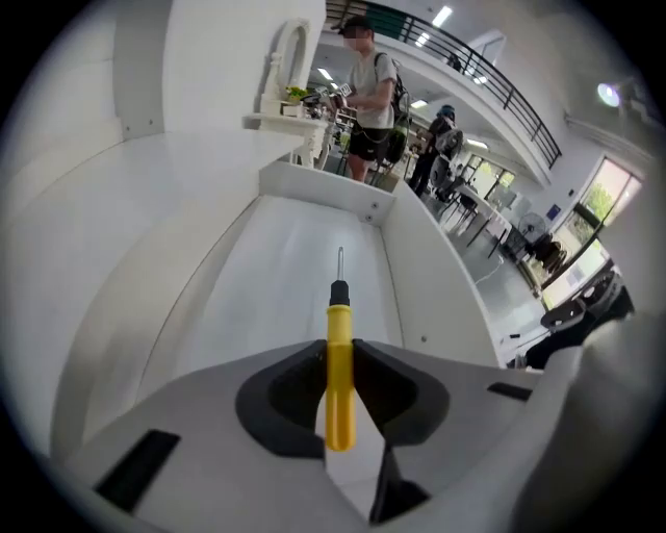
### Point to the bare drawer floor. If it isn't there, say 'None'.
(x=272, y=282)

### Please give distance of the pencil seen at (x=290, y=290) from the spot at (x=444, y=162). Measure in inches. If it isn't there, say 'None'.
None

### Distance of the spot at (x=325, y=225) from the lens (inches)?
10.4

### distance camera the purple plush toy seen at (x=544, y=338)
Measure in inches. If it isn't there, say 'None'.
None

